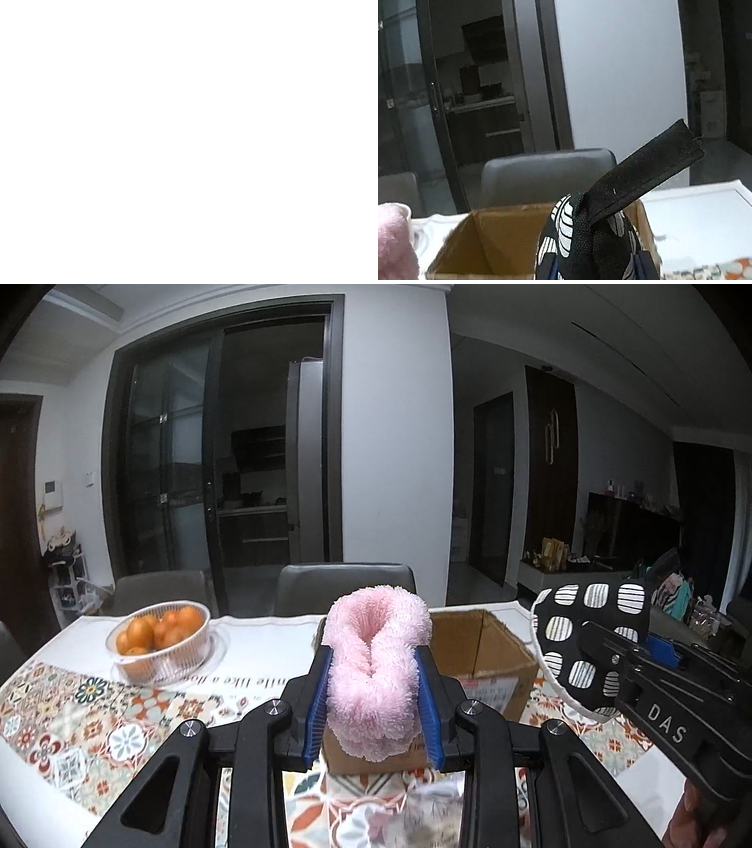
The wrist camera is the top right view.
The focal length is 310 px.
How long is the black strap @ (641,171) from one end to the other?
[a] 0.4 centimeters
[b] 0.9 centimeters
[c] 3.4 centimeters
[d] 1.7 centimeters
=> [c]
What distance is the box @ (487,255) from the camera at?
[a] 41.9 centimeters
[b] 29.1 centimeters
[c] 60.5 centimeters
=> [a]
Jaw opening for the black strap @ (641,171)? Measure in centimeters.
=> 1.1 centimeters.
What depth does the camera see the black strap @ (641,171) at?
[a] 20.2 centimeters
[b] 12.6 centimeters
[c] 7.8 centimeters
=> [c]
